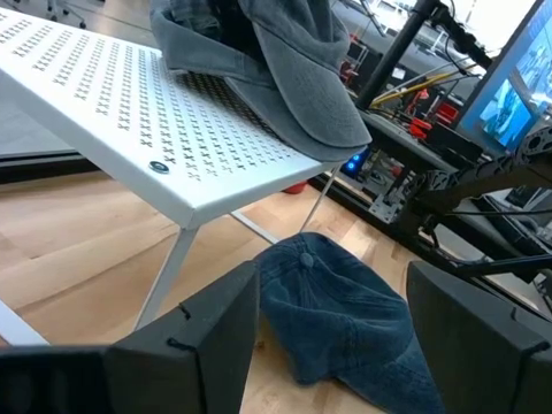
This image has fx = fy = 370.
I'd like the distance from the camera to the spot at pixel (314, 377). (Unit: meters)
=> 0.316 meters
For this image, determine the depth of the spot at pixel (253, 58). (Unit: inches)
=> 12.7 inches
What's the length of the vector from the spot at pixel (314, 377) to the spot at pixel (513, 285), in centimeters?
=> 66.1 centimeters
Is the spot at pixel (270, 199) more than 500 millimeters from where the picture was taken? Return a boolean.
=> true
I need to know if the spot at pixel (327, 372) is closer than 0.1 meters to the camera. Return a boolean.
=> false
